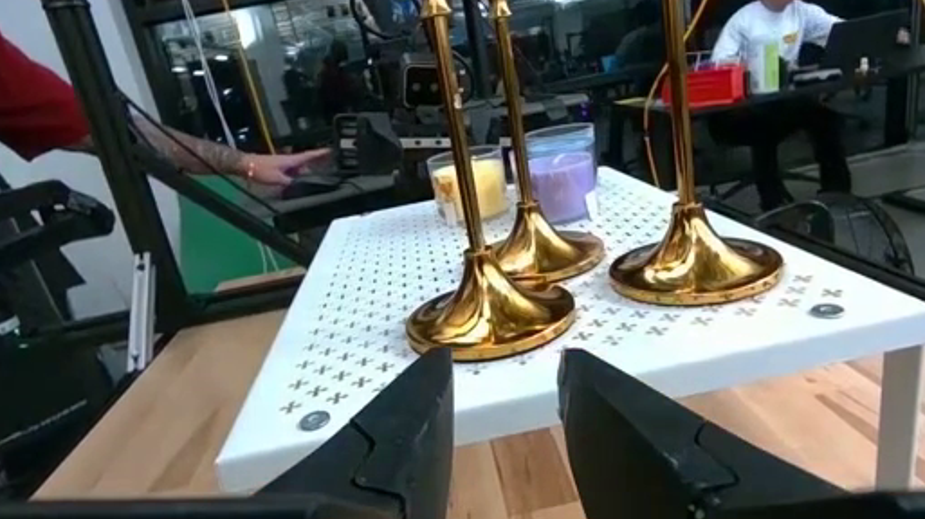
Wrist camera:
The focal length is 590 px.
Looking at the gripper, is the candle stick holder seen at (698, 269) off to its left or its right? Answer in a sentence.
Relative to the gripper, the candle stick holder seen at (698, 269) is on the right.
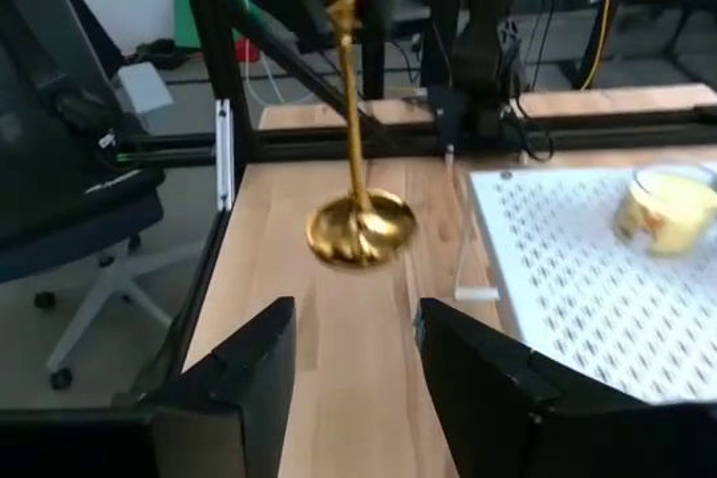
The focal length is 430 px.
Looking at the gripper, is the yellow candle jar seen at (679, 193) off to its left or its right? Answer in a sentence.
Relative to the gripper, the yellow candle jar seen at (679, 193) is on the right.
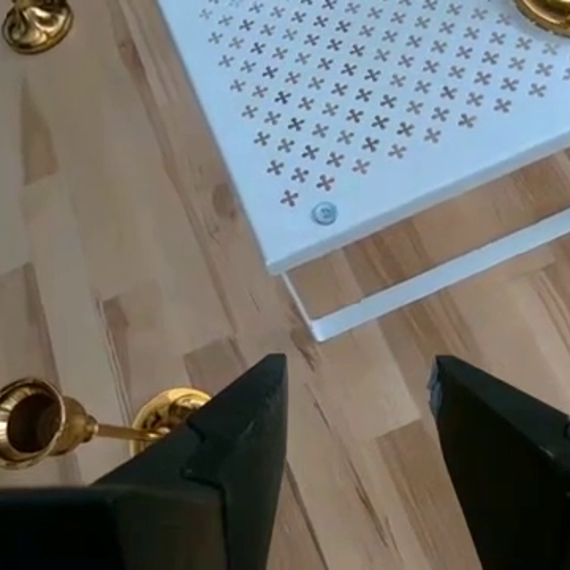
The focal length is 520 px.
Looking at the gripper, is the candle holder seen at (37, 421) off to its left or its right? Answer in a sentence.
Relative to the gripper, the candle holder seen at (37, 421) is on the left.
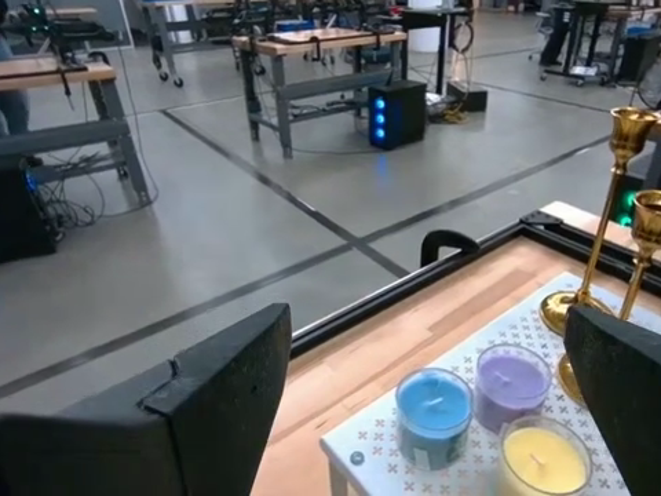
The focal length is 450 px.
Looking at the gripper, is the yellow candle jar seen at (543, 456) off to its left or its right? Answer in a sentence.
Relative to the gripper, the yellow candle jar seen at (543, 456) is on the right.
